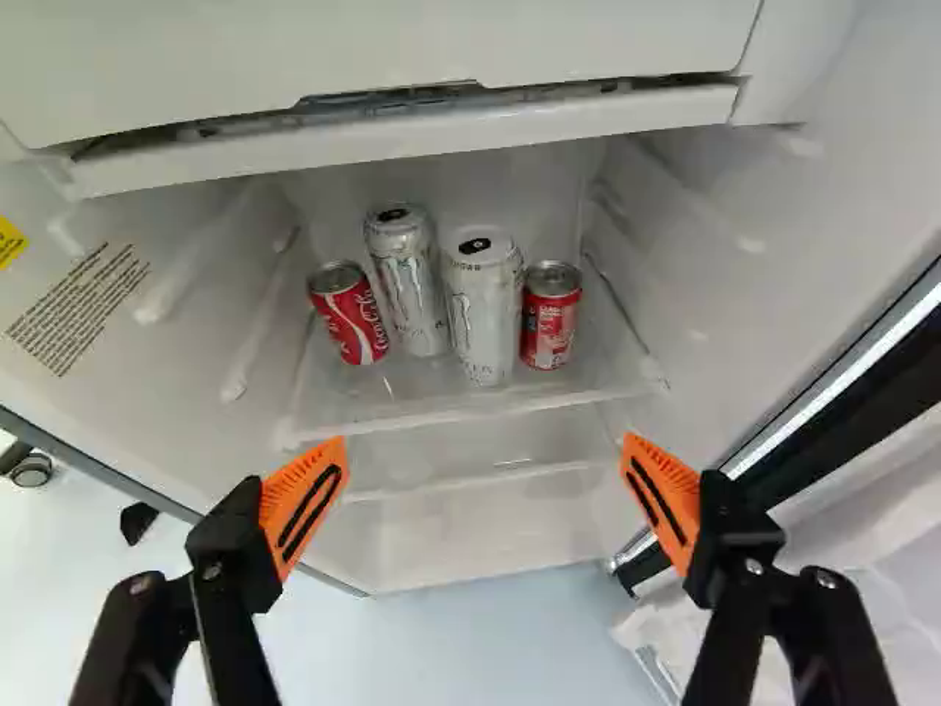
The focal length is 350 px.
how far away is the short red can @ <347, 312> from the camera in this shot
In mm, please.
I'd say 340 mm.
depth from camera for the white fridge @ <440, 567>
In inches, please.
Depth: 24 in.
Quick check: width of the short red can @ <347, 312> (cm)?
5 cm or so.
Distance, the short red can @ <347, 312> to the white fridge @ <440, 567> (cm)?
approx 47 cm
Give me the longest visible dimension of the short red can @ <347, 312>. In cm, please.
That's around 11 cm.
